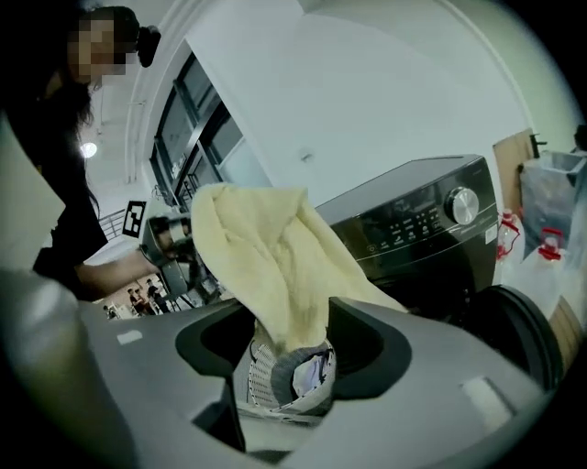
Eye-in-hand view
Tell me the distance between the camera and point (171, 231). Roughly is fine. Reply in plain English.
=> Looks like 15 cm.
the depth at point (172, 148)? Roughly is fine. Reply in plain English.
=> Roughly 231 cm from the viewpoint.
What is the range offset of point (252, 106) behind point (370, 275)? Roughly is fine. Reply in plain English.
=> It's 65 cm farther away.
What distance separates point (252, 124) from point (370, 275)? Roughly is fine. Reply in plain English.
=> Best guess: 134 cm.
